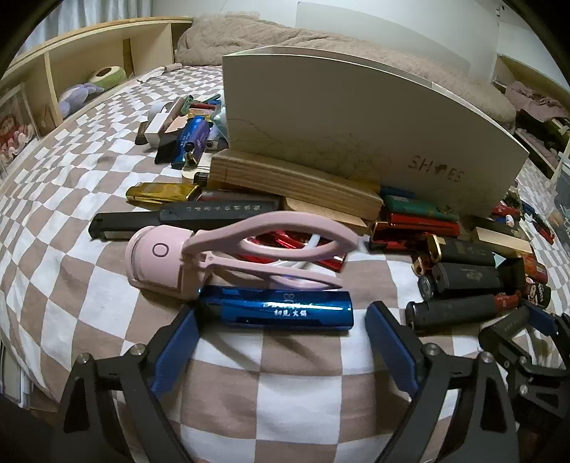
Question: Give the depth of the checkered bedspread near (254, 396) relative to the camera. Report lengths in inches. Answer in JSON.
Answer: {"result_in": 3.3}

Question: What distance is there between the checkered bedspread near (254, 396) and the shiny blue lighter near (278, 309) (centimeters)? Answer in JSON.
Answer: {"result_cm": 4.5}

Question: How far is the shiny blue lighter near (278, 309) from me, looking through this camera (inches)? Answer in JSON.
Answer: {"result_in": 4.1}

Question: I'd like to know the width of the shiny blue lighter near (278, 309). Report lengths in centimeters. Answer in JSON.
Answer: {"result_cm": 2.0}

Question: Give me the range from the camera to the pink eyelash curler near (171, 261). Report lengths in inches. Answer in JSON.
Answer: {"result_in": 3.6}

